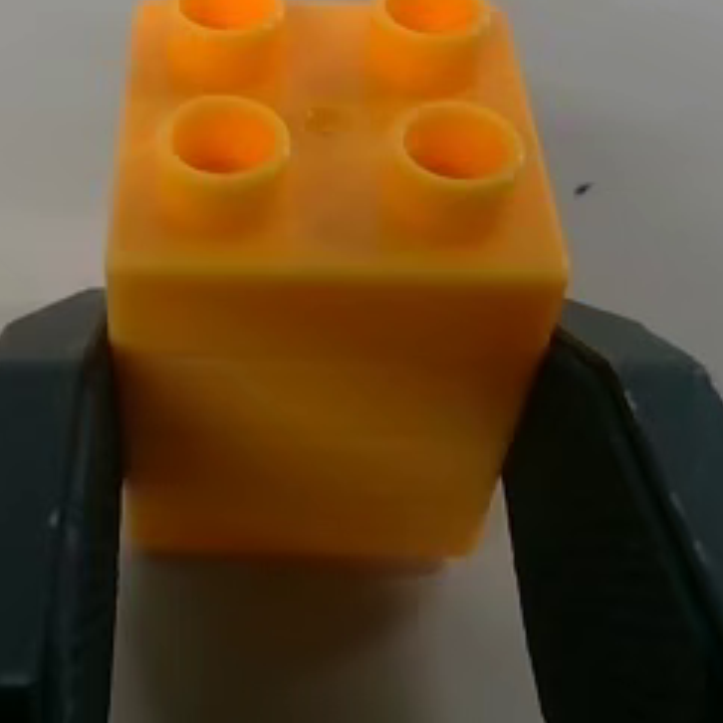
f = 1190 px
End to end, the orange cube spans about 5 cm.
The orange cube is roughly 3 cm across.
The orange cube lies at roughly 8 cm from the camera.
